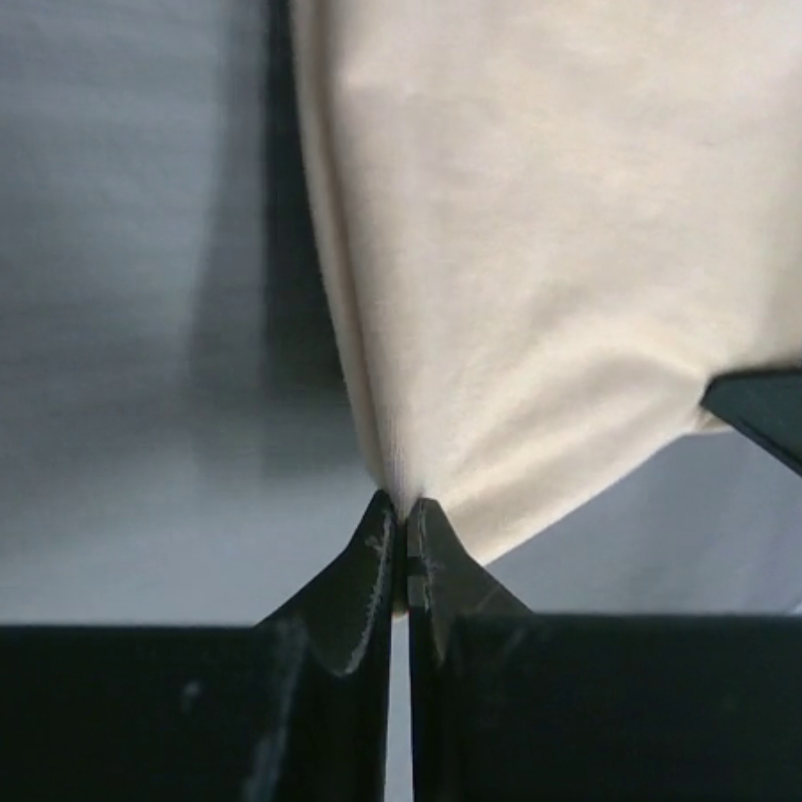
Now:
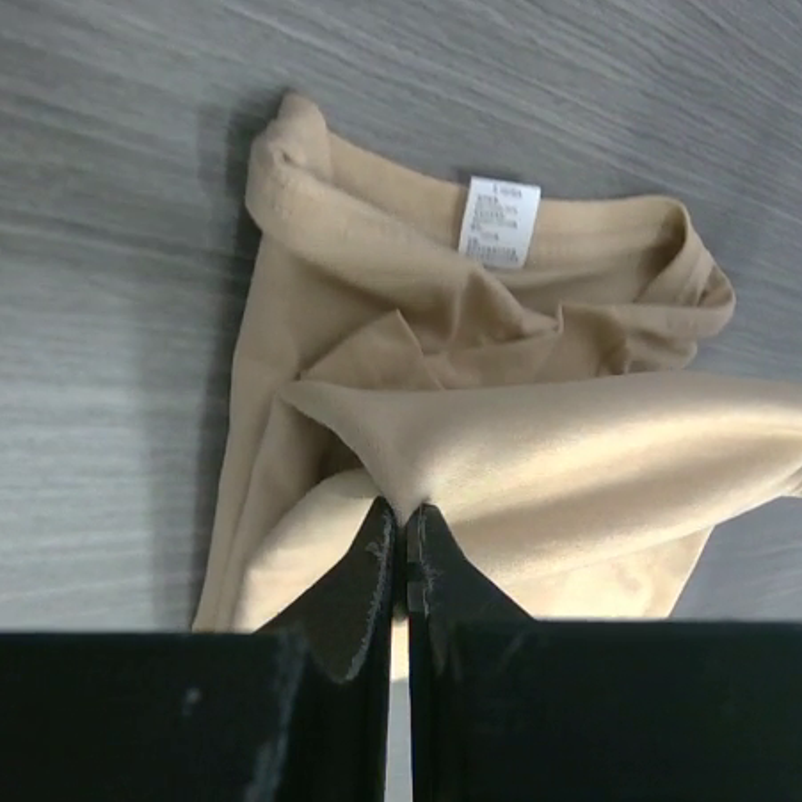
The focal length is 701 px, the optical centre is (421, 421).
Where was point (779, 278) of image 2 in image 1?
out of view
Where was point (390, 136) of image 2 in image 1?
out of view
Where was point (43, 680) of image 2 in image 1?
on the gripper
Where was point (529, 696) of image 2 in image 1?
on the gripper
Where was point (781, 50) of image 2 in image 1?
out of view
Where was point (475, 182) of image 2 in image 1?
out of view
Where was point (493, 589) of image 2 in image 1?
on the gripper
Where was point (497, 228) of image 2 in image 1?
out of view
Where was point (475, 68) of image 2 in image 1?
out of view
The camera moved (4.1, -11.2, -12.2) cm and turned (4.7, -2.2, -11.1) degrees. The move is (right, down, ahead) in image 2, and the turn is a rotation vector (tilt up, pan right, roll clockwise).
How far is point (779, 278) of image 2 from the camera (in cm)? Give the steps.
Same point in image 1: out of view, so can't triangulate
Depth ~ 37.2 cm
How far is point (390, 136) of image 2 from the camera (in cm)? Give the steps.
Same point in image 1: out of view, so can't triangulate
Depth ~ 21.6 cm
